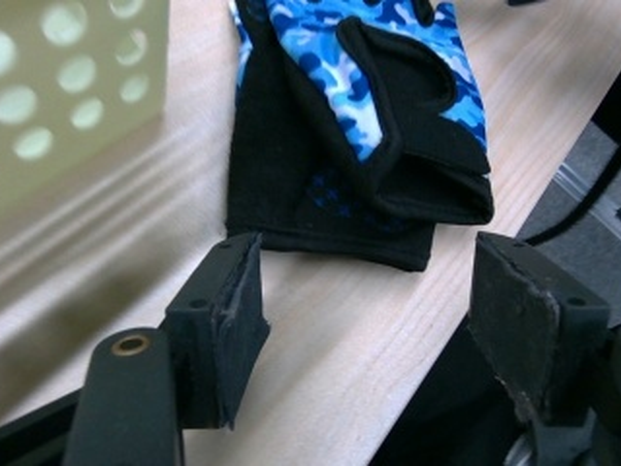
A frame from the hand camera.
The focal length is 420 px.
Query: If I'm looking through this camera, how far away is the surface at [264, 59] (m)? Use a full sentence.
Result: In camera coordinates, the surface at [264, 59] has a depth of 0.159 meters.
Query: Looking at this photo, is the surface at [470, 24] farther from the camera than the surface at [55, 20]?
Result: Yes
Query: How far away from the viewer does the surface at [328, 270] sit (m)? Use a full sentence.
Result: In this image, the depth of the surface at [328, 270] is roughly 0.143 meters.
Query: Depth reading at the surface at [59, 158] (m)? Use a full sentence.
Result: The surface at [59, 158] is at a depth of 0.120 meters.
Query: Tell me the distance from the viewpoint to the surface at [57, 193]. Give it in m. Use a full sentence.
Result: The camera is separated from the surface at [57, 193] by 0.128 meters.
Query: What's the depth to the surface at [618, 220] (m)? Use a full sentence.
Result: Along the camera's viewing axis, the surface at [618, 220] is 1.107 meters out.
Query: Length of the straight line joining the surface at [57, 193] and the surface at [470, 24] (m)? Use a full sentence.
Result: The surface at [470, 24] lies at a distance from the surface at [57, 193] of about 0.214 meters.
